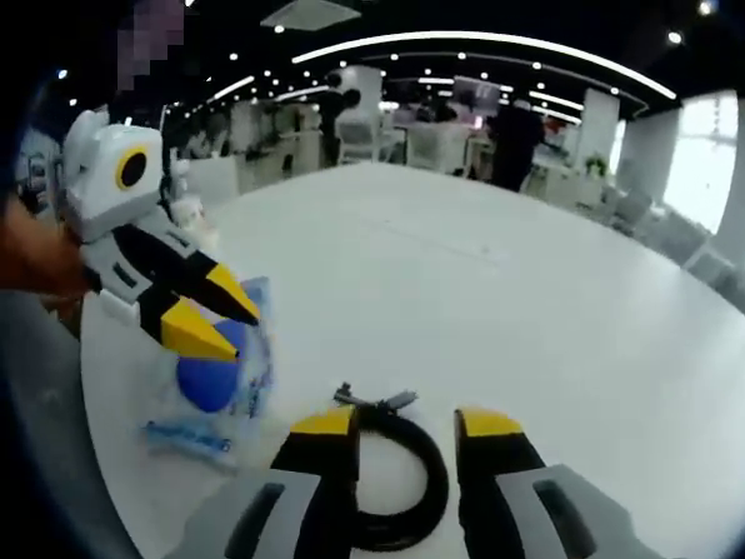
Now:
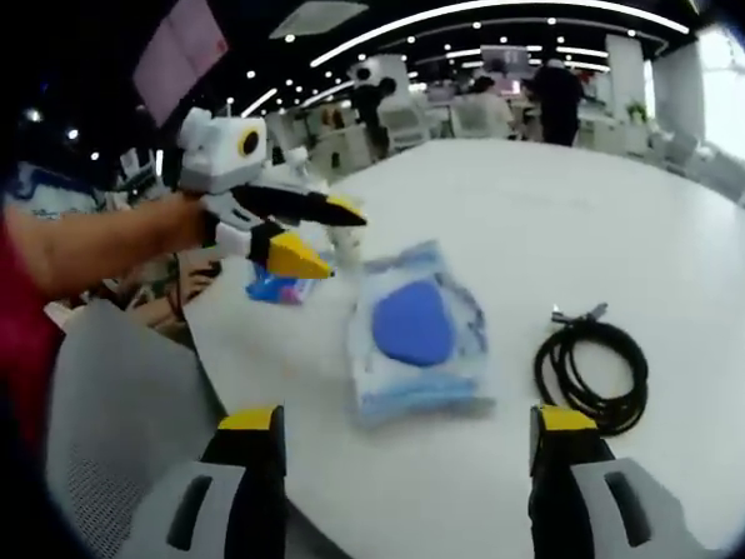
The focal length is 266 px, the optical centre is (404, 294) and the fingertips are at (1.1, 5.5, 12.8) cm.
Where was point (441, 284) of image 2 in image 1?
[253, 328]
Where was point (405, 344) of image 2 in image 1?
[194, 384]
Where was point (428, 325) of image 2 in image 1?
[222, 370]
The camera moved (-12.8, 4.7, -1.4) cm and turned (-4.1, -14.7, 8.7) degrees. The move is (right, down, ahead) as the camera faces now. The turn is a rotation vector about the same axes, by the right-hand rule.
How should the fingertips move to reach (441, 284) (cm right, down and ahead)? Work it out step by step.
Match in image 1: (253, 328)
Lens distortion: too large to triangulate
Estimated depth ≈ 29.3 cm
Right of the camera = (x − centre x) × depth / focal length = (441 − 404) × 29.3 / 266 = 4.1 cm
Down from the camera = (y − centre y) × depth / focal length = (284 − 294) × 29.3 / 266 = -1.1 cm
Offset = (right, down, depth) − fingertips = (4.1, -1.1, 29.3) − (1.1, 5.5, 12.8) = (3.0, -6.6, 16.5) cm
Between the fingers? no
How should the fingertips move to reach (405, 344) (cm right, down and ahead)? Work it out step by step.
Match in image 1: (194, 384)
Lens distortion: too large to triangulate
Estimated depth ≈ 23.8 cm
Right of the camera = (x − centre x) × depth / focal length = (405 − 404) × 23.8 / 266 = 0.1 cm
Down from the camera = (y − centre y) × depth / focal length = (344 − 294) × 23.8 / 266 = 4.5 cm
Offset = (right, down, depth) − fingertips = (0.1, 4.5, 23.8) − (1.1, 5.5, 12.8) = (-1.0, -1.0, 11.0) cm
Between the fingers? no
